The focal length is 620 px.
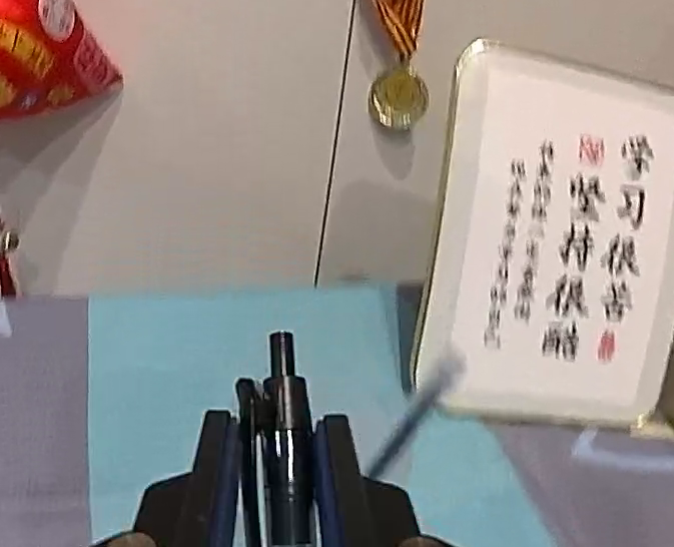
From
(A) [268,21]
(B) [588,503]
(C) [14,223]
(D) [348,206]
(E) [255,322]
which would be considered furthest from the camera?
(D) [348,206]

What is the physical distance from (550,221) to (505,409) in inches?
5.04

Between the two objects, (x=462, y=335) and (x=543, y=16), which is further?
(x=543, y=16)

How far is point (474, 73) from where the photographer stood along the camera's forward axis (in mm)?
372

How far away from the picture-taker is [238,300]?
47.5 cm

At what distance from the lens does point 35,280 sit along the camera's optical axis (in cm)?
65.2

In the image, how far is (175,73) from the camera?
56.8cm

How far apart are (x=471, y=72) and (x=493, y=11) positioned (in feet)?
0.982

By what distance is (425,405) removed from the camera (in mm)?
398

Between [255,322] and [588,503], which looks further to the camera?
[255,322]

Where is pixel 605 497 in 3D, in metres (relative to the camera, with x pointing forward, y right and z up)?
(0.351, 0.175, -0.142)

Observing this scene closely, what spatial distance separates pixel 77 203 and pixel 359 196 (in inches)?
12.37

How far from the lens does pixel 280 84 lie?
0.603m

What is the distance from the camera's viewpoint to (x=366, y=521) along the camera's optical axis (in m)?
0.089

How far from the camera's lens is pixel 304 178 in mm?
671

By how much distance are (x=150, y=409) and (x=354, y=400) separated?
0.132 metres

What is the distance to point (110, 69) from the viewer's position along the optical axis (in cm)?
52.5

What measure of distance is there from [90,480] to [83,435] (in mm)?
34

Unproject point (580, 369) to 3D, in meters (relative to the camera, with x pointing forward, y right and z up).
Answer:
(0.398, 0.169, -0.065)

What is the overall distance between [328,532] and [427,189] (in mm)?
651

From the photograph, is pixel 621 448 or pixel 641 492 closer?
pixel 641 492

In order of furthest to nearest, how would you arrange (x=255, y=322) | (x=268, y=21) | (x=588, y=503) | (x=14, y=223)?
(x=14, y=223) > (x=268, y=21) > (x=255, y=322) > (x=588, y=503)

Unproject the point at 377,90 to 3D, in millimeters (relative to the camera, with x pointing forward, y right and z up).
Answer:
(628, 44, 192)
